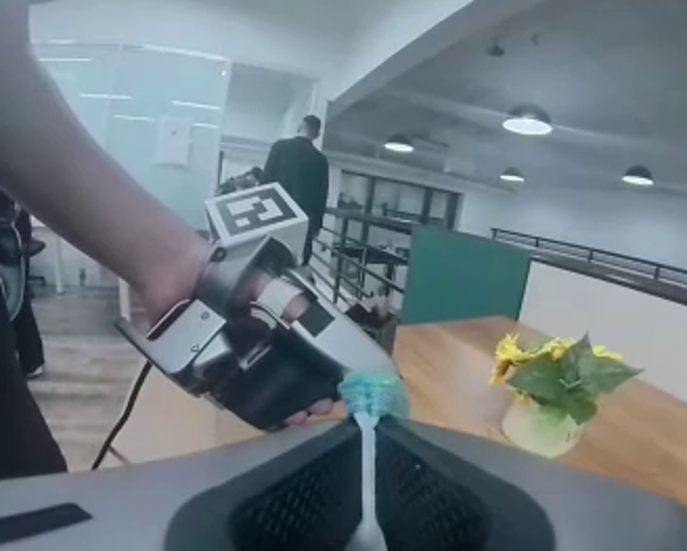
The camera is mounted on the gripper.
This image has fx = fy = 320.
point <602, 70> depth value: 249.1 cm
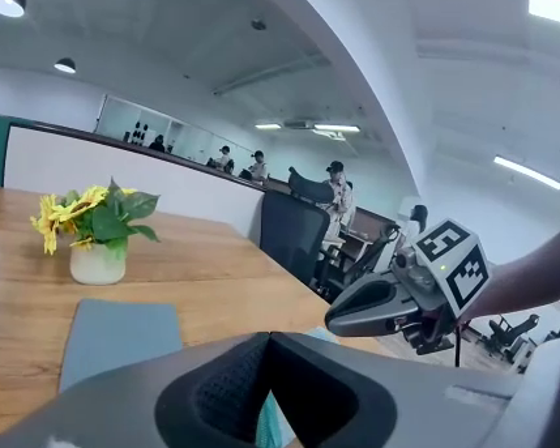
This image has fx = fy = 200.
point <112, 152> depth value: 53.8 cm
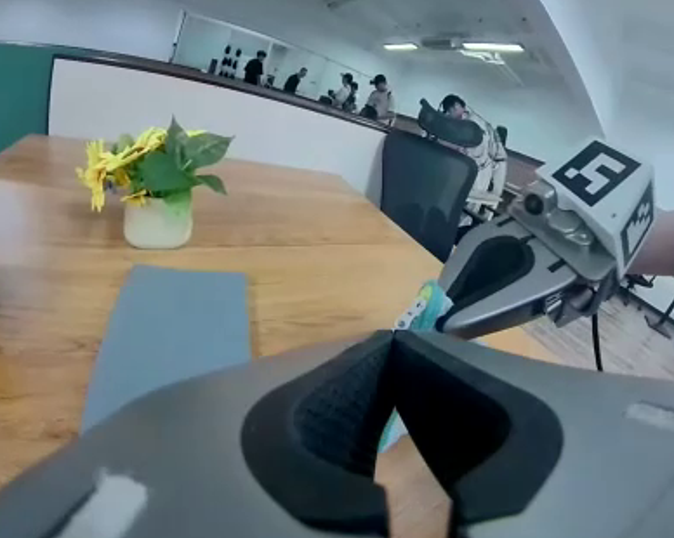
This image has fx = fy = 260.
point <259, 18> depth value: 346.7 cm
